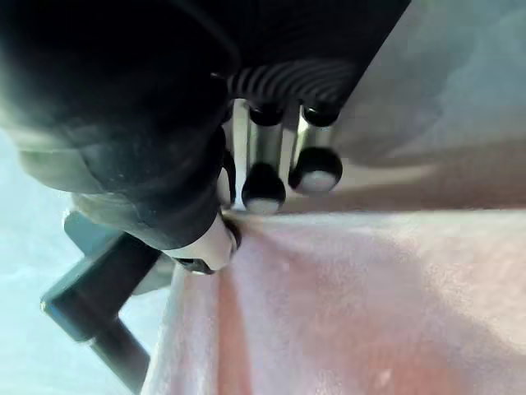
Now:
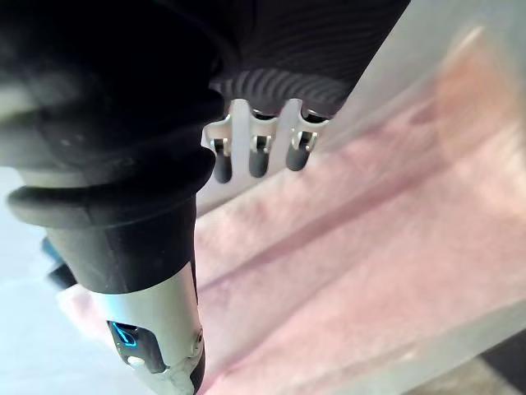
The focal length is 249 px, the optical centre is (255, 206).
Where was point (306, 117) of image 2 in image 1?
on the gripper
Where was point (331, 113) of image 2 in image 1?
on the gripper
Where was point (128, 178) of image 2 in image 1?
on the gripper
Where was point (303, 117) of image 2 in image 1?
on the gripper
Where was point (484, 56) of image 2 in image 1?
out of view
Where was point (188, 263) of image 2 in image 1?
on the gripper
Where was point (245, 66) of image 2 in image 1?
on the gripper
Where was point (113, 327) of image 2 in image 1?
on the gripper
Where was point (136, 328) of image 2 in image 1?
on the gripper
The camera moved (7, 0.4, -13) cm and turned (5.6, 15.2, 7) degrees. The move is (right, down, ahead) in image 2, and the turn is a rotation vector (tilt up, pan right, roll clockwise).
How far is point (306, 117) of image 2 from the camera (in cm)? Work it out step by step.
In image 1: it moves with the camera, so can't triangulate
Estimated depth ≈ 14.3 cm
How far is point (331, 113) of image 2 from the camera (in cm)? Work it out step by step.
In image 1: it moves with the camera, so can't triangulate
Estimated depth ≈ 11.0 cm
